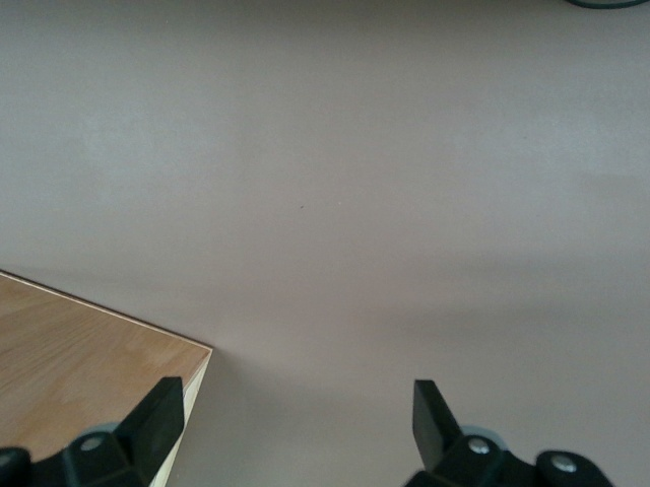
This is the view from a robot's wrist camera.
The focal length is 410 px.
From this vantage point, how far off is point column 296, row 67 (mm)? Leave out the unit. 531
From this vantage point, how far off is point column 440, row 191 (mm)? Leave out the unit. 565
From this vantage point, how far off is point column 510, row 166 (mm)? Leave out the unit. 560
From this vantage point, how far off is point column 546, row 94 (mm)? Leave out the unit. 541
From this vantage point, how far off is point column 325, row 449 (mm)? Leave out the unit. 648
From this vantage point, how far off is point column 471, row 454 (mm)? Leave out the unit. 95
